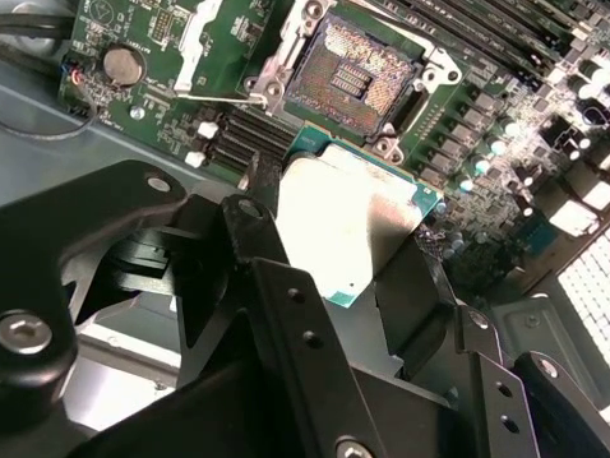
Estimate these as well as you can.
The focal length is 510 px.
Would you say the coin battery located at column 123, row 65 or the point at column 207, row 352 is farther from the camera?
The coin battery located at column 123, row 65.
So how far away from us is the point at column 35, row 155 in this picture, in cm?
Around 25.2 cm.
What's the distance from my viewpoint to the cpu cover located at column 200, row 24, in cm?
Around 26.5 cm.
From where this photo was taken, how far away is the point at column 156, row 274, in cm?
Around 11.2 cm.
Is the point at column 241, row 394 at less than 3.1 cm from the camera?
No.
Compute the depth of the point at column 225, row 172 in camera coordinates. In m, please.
Around 0.312 m.
